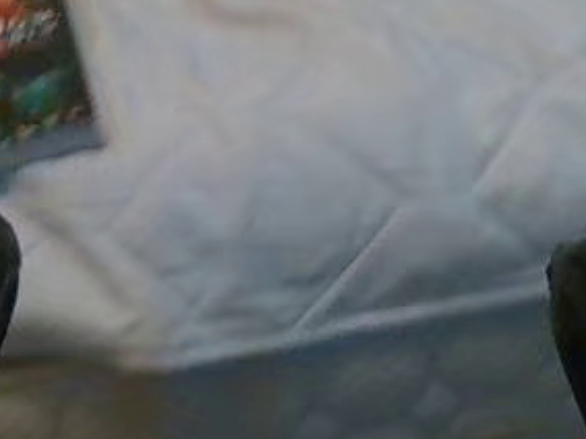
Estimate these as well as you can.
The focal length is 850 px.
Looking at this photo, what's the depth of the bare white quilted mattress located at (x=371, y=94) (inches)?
Close to 18.3 inches.
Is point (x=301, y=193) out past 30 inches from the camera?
no
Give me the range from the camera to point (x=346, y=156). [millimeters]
The depth is 443 millimeters.
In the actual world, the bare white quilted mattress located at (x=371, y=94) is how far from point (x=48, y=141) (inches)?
~6.9 inches
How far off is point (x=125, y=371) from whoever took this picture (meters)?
Close to 0.418 meters.
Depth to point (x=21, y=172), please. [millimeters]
The depth is 435 millimeters.
